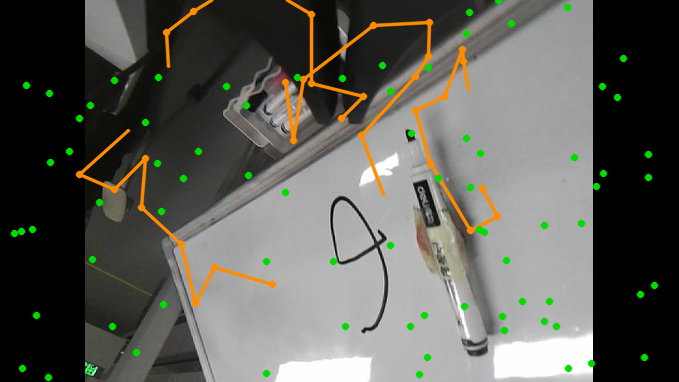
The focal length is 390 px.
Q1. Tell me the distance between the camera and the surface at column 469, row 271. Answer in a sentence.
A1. The depth is 0.252 metres.

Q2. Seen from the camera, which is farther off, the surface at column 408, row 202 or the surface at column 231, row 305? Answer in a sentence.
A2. The surface at column 231, row 305 is the more distant one.

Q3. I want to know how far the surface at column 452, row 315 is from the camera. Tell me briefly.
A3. Close to 0.267 metres.

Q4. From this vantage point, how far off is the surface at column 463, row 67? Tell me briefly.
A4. 0.230 metres.

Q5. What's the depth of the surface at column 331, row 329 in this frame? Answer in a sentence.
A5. The camera is 0.351 metres from the surface at column 331, row 329.

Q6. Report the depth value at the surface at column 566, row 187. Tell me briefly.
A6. 0.207 metres or so.

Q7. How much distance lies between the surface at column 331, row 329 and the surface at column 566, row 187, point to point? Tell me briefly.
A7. Around 0.226 metres, point to point.

